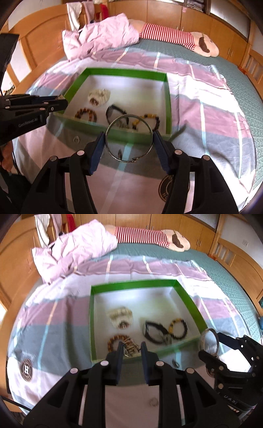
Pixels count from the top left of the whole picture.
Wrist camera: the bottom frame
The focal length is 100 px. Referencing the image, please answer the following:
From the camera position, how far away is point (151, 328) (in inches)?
11.07

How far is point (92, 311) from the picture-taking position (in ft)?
0.809

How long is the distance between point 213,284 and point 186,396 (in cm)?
67.9

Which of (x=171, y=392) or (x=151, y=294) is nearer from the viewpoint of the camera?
(x=171, y=392)

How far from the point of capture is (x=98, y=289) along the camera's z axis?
27.7 cm

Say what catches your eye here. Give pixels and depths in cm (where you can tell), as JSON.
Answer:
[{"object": "cream watch", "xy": [121, 318], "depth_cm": 24.6}, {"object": "crumpled pink duvet", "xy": [73, 250], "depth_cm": 41.3}, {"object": "black-and-yellow bead bracelet", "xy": [178, 328]}, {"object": "black watch", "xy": [153, 333], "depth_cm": 27.2}, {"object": "green box", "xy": [92, 316]}, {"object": "brown bead bracelet", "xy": [114, 341]}]

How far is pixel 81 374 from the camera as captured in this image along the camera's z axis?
67 mm

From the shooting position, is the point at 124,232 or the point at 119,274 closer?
the point at 119,274

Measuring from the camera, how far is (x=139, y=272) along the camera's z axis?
1.431 feet

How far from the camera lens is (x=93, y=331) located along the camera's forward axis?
222 millimetres

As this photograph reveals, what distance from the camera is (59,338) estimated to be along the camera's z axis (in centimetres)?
24.1

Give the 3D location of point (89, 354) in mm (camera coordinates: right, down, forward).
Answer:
(-107, 90, 228)

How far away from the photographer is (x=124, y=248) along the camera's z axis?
65.0 cm

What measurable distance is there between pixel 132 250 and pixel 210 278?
588 mm

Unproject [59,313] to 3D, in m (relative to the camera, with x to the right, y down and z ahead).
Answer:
(-0.250, -0.019, 0.289)

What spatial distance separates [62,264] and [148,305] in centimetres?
45.4

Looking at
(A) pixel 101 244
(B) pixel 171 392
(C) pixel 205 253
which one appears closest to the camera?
(B) pixel 171 392

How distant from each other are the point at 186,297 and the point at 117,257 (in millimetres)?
445
